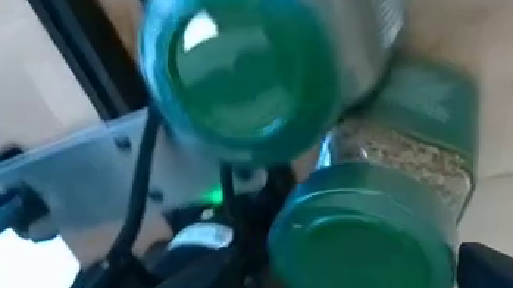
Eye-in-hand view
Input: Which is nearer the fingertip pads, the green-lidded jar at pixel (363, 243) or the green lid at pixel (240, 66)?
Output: the green-lidded jar
